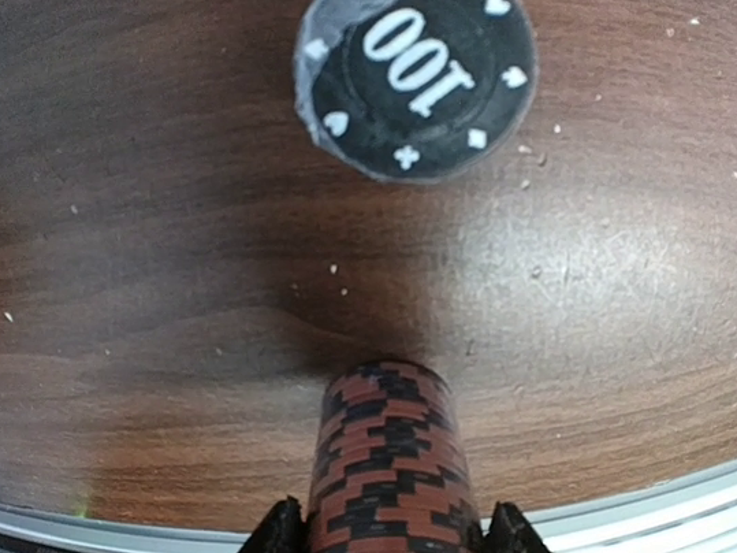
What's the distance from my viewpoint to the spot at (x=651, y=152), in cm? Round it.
10
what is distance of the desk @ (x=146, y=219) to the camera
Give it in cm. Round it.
11
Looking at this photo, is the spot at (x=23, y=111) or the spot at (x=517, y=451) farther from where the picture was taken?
spot at (x=517, y=451)
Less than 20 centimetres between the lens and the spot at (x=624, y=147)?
yes
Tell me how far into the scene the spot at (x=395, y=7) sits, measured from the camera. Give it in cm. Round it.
6
